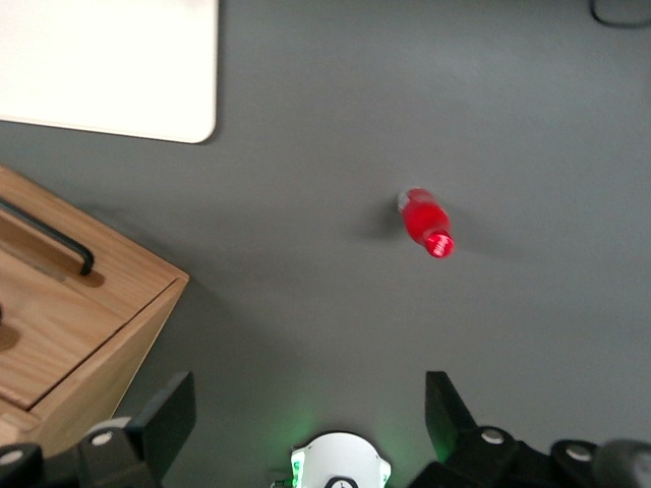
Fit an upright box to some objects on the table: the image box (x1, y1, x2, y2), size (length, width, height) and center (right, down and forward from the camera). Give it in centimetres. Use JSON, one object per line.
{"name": "red bottle", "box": [398, 188, 455, 258], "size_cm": [4.4, 4.2, 18.8], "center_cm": [11.9, -3.9, 49.2]}

